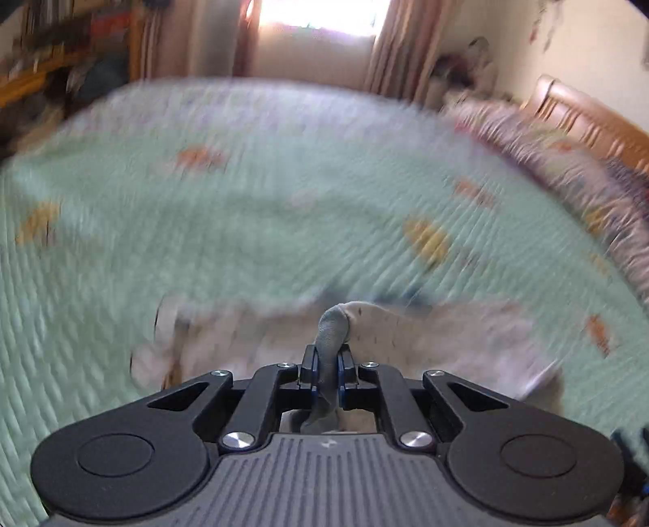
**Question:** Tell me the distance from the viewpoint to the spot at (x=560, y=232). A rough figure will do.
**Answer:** 0.60 m

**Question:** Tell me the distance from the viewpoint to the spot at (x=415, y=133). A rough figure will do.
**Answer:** 0.90 m

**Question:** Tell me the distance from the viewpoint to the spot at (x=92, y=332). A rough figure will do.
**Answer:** 0.21 m

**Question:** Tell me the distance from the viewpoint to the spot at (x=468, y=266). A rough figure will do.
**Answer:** 0.39 m

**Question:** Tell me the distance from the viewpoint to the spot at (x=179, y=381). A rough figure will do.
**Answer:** 0.20 m

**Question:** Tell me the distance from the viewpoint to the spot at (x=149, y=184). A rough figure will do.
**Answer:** 0.39 m

